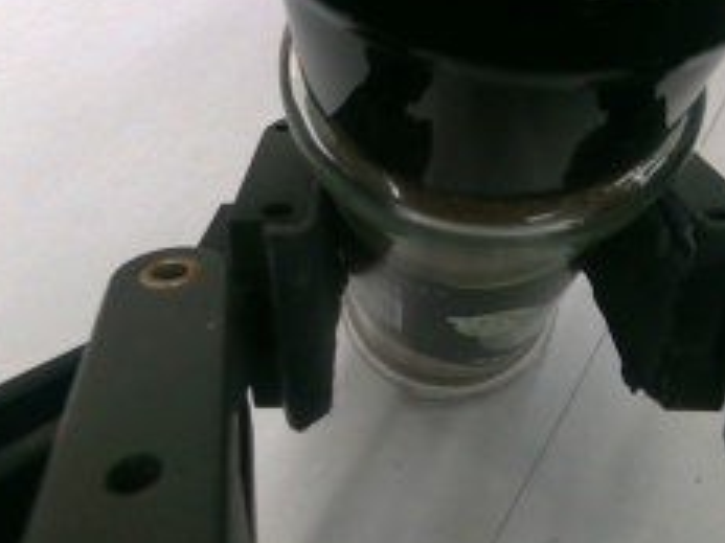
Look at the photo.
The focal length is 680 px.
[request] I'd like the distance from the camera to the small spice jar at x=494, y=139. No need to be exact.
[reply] About 5 cm
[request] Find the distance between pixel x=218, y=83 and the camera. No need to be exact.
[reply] About 16 cm
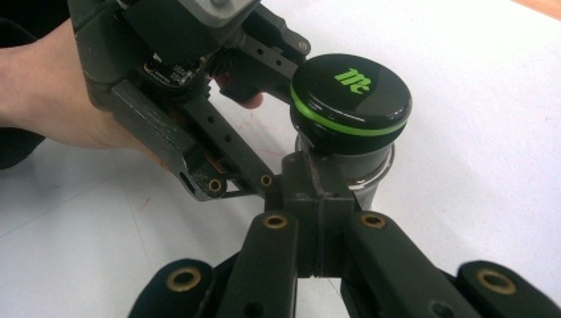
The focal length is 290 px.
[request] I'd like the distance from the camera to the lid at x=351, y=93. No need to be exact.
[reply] About 9 cm
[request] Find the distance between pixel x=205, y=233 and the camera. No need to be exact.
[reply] About 19 cm
